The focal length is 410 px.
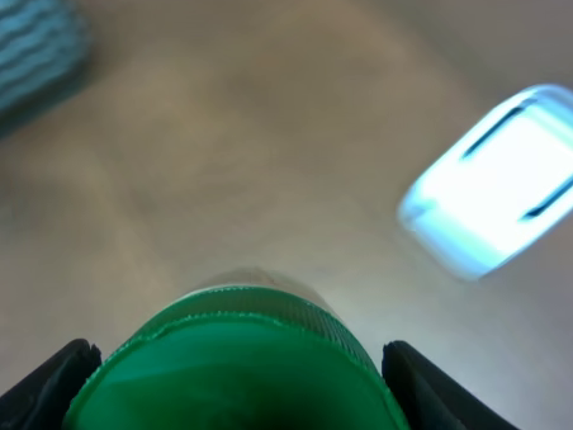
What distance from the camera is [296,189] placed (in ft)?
1.35

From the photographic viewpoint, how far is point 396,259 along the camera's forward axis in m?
0.38

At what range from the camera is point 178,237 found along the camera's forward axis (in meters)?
0.40

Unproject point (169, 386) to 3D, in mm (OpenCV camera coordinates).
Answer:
(-21, 30, 71)

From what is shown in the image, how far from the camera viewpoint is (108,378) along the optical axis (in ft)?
0.23

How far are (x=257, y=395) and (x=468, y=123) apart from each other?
0.42 metres

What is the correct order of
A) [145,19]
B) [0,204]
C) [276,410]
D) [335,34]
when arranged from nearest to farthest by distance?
1. [276,410]
2. [0,204]
3. [335,34]
4. [145,19]

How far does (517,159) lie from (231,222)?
24.7cm

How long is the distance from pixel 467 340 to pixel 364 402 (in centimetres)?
30.9

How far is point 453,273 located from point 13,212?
45.0 cm

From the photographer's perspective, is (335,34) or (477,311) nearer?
(477,311)

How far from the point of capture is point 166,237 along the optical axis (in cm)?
40.1

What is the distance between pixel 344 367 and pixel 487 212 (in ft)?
0.95

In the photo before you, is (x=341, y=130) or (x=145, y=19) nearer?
(x=341, y=130)

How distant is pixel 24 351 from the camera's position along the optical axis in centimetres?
36.2

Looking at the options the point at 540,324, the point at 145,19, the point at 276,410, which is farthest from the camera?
the point at 145,19

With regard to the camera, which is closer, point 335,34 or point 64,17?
point 64,17

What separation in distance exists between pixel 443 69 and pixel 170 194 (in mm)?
324

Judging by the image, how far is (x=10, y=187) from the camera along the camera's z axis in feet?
1.44

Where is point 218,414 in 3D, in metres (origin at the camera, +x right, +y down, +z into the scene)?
(-0.012, 0.035, 0.072)

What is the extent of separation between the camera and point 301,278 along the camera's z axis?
0.38 meters

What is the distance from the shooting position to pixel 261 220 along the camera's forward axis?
40.1cm

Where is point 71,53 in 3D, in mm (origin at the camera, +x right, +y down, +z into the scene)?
(-232, -174, 422)
